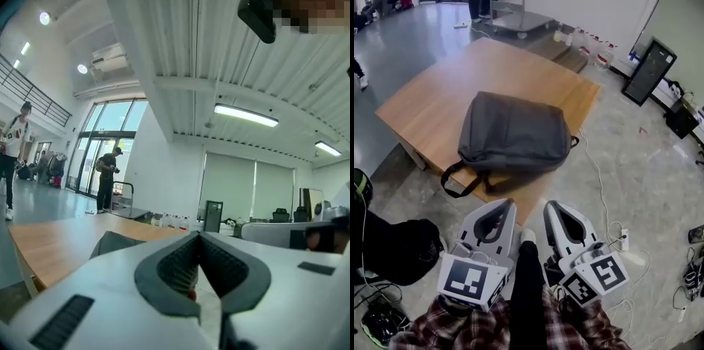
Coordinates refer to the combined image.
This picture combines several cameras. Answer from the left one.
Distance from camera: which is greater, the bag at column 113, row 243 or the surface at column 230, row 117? Probably the surface at column 230, row 117.
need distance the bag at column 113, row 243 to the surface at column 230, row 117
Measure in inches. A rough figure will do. 106 inches or so.
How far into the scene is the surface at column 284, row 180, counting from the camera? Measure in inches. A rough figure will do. About 106 inches.
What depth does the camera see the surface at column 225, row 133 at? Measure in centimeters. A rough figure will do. About 277 centimeters.
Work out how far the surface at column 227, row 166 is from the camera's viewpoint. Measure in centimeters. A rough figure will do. 316 centimeters from the camera.
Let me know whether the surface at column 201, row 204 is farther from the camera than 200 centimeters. Yes
